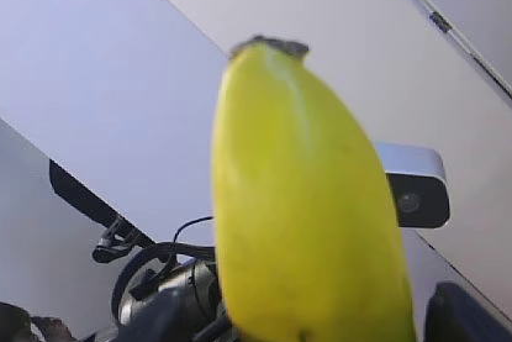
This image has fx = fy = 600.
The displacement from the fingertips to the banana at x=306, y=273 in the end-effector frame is 0.000 metres to the right, 0.017 metres up and 0.016 metres back.
